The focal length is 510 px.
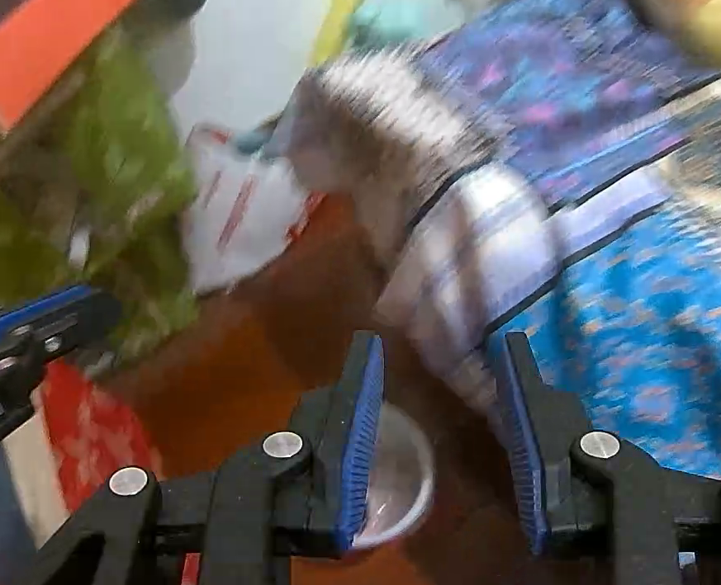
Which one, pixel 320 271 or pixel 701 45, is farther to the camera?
pixel 320 271

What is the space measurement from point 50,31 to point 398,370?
72.3 cm

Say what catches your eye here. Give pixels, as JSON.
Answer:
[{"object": "white trash bin", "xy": [402, 474]}]

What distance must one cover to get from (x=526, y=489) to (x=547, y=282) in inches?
12.73

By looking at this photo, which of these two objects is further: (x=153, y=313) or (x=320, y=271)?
(x=320, y=271)

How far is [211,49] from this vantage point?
3.293 feet

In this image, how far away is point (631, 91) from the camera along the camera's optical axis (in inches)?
16.03

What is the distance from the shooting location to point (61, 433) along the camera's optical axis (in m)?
0.594

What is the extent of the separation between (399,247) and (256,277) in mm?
630

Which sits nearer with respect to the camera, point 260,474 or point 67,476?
point 260,474

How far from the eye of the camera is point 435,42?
0.514 metres

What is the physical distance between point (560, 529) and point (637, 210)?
37.0cm

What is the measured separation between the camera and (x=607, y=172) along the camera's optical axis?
1.286 ft

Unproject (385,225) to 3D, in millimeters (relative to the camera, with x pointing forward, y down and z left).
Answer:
(503, -66, -24)

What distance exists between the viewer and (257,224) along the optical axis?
98.7 centimetres

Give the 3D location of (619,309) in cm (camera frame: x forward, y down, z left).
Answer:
(33.4, 1.7, -18.4)

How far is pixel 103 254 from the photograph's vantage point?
712 millimetres

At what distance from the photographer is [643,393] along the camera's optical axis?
1.058 ft
